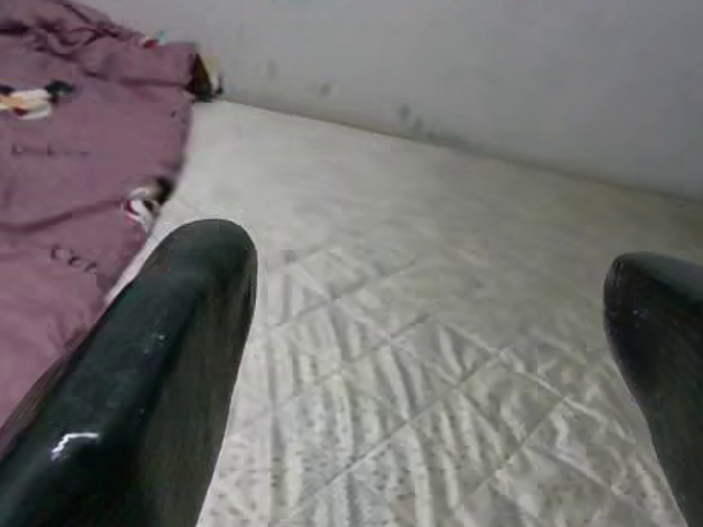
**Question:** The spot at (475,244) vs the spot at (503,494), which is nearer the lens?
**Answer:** The spot at (503,494).

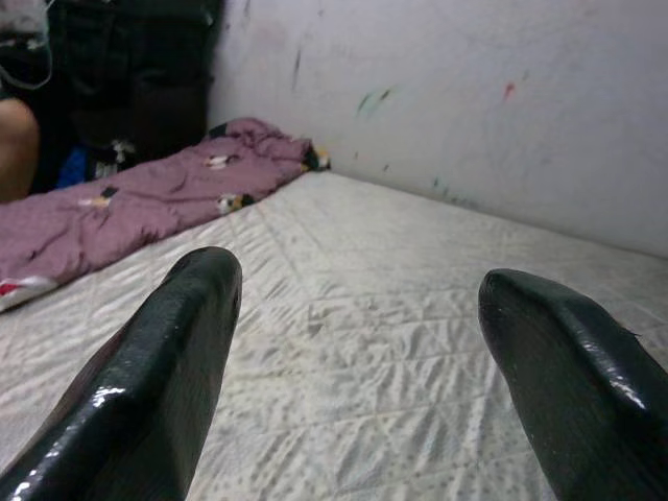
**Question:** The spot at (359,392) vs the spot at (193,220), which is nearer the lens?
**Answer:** The spot at (359,392).

